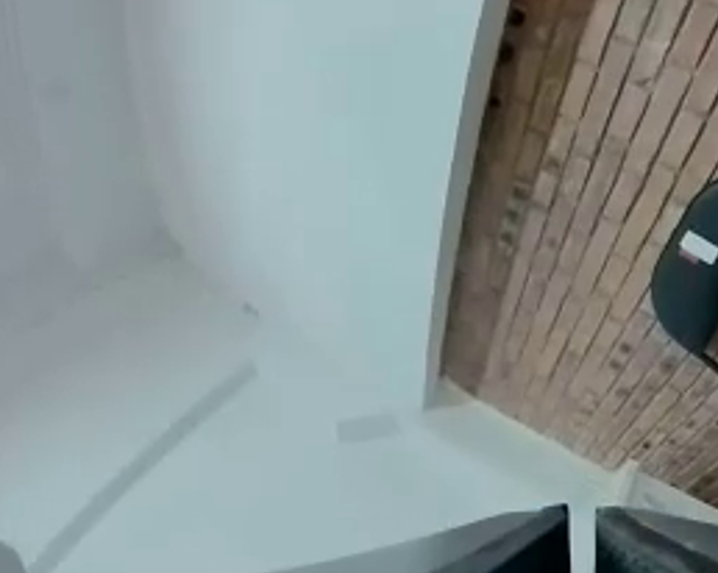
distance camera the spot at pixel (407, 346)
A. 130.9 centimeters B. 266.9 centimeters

A

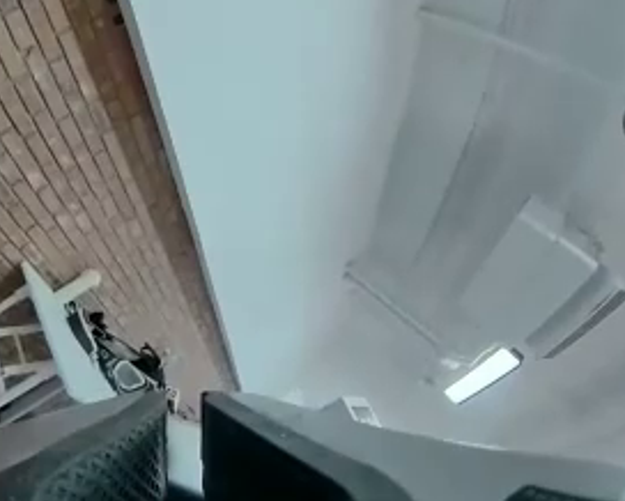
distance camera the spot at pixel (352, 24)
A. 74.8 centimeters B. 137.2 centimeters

B

